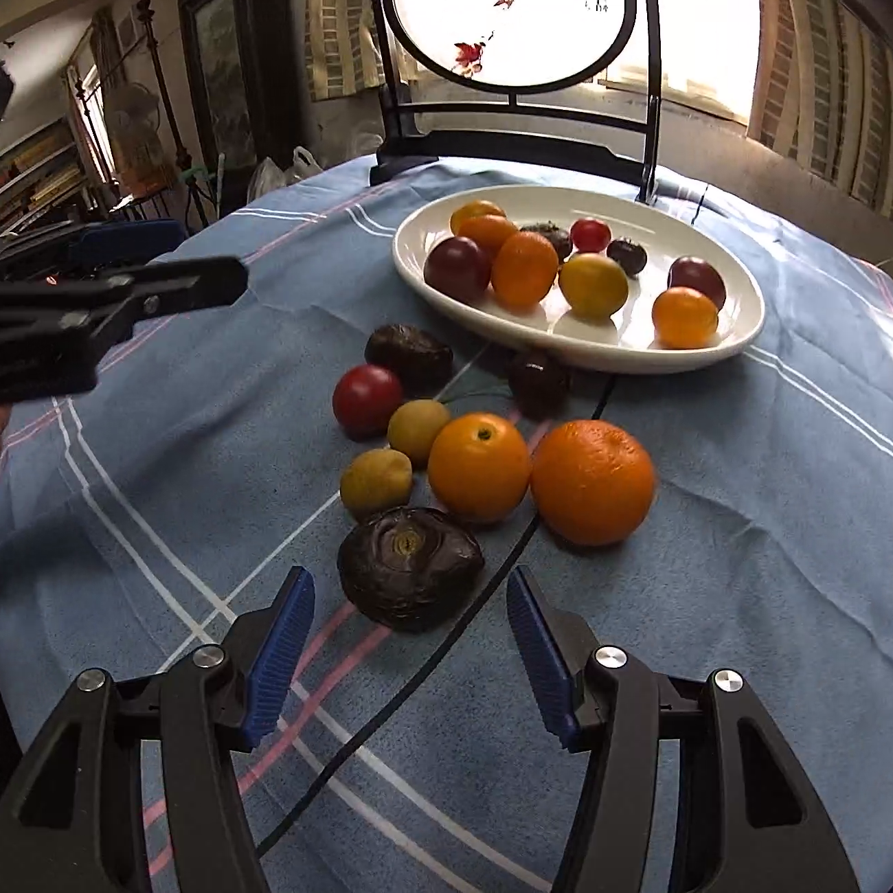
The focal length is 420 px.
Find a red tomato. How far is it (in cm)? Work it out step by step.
Position in the image: (369, 392)
Endpoints: (347, 432), (383, 368)
Span in pixels = sqrt((383 - 347)^2 + (432 - 368)^2) = 73 px
Real span ≈ 3.2 cm
Distance from the camera = focal length * real span / span in pixels = 420 * 3.2 / 73 = 18.4 cm
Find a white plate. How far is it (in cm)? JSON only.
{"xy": [617, 354], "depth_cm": 16.0}
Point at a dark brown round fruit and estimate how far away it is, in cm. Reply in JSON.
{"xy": [457, 268], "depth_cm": 21.2}
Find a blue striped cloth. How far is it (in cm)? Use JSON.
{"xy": [152, 507], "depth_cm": 17.5}
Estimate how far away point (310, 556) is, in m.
0.153
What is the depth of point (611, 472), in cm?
12.5
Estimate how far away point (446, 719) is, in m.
0.114
